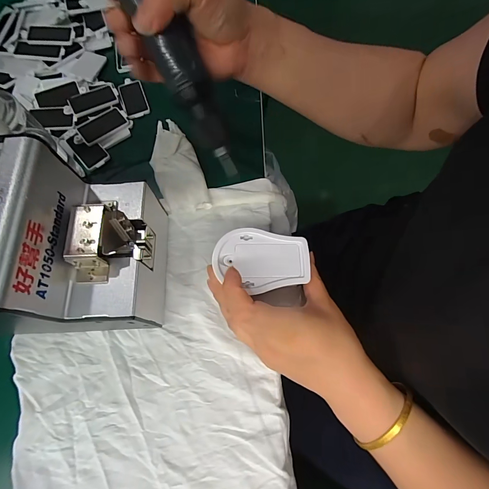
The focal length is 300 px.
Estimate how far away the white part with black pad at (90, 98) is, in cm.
39.8
